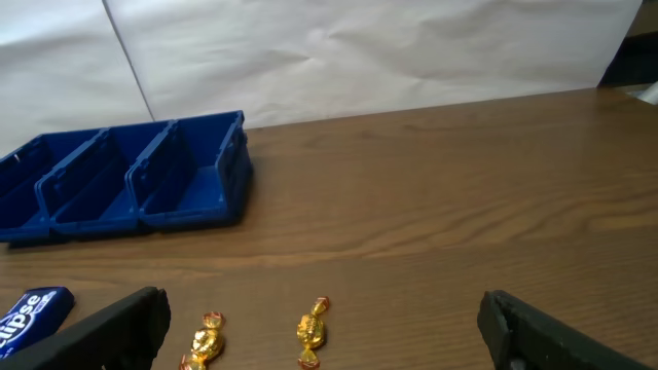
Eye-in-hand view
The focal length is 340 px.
Operator: Suppose someone exchanges the positions of the gold candy at <209, 339> and the blue candy pack; where would the gold candy at <209, 339> sit relative to the blue candy pack in the photo, left or right?
A) left B) right
Robot: A
Operator: In a frame centered on the blue candy pack with image x pointing right, is the x coordinate of the gold candy at <209, 339> negative or positive?
A) negative B) positive
Robot: B
